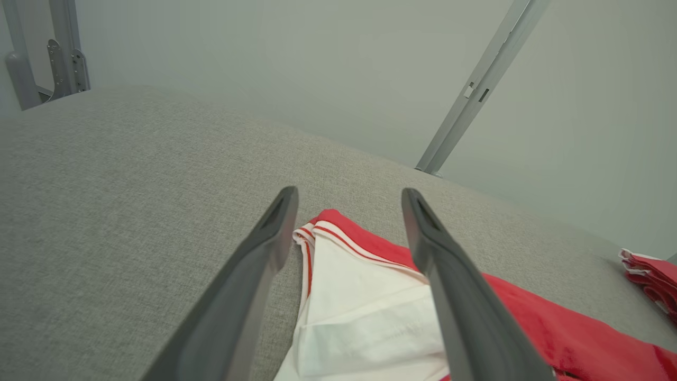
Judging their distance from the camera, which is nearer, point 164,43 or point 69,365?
point 69,365

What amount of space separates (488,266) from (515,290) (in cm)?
3.4

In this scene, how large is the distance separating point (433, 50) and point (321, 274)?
602 mm

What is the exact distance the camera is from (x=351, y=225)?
0.753ft

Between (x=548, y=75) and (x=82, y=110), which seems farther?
(x=548, y=75)

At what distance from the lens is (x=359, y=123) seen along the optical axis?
70.4 centimetres

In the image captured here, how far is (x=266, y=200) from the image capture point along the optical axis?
0.249 m

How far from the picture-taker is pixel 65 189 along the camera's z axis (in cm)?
19.1

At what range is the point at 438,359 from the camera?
0.555ft

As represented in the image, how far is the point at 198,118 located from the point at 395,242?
0.963ft

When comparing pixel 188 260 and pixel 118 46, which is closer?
pixel 188 260

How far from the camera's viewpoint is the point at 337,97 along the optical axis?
0.670 meters

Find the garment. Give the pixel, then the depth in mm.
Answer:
[359, 285], 187 mm

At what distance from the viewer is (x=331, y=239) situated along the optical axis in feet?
0.681

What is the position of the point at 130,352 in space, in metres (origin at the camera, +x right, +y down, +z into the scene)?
(-0.113, 0.093, 0.132)

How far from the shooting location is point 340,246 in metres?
0.207

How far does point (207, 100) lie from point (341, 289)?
0.359 m

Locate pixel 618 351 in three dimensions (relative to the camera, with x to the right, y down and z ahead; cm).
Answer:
(26.4, 16.2, 22.2)
